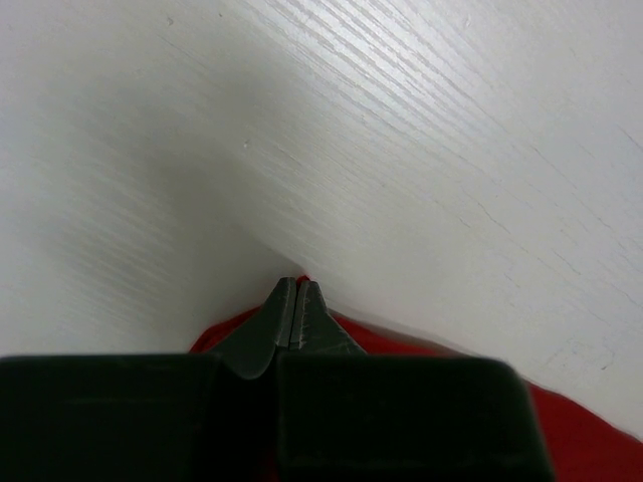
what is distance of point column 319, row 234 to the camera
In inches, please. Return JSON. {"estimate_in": 5.9}
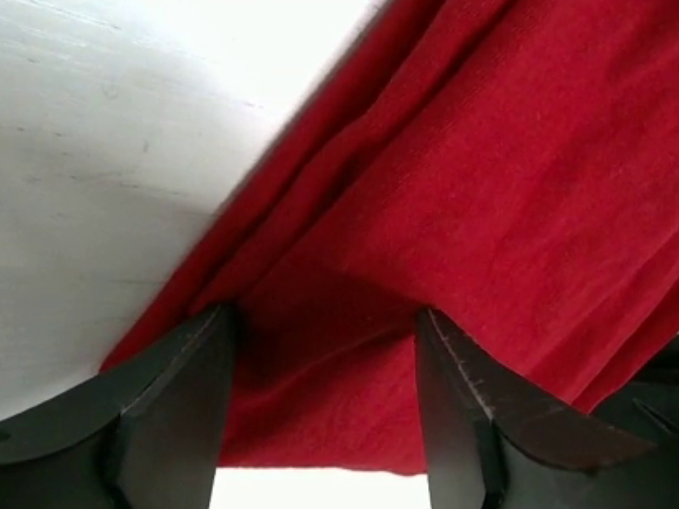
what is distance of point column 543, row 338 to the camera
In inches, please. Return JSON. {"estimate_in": 8.7}
